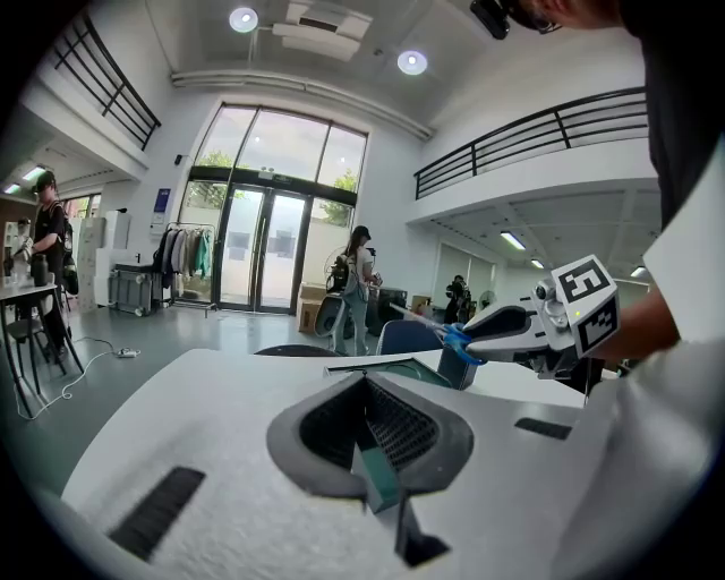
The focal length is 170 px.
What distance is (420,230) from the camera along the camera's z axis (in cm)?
409.3

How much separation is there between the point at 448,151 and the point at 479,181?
154.2cm

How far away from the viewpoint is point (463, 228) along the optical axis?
13.312ft

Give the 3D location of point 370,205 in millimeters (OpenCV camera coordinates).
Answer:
(168, -1833, 3531)

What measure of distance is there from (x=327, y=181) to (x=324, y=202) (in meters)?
0.494

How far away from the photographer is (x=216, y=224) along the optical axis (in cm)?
256.2

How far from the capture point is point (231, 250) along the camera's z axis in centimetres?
278.3

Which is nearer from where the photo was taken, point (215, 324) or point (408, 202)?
point (215, 324)

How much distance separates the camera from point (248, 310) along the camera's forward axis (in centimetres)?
304.2

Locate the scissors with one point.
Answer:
[453, 337]

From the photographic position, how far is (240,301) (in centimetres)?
297.8

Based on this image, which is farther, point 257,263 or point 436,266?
point 436,266

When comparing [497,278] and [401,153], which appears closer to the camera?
[401,153]

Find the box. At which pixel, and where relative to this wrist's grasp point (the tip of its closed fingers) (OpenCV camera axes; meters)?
[390,366], offset (0.058, 0.138, 0.288)

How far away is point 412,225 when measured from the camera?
3.985 m

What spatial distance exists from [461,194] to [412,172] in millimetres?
1944

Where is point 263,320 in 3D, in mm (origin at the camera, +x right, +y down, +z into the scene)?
(-1819, 564, 2842)

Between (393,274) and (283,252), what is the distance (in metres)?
2.439

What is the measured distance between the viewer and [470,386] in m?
0.432
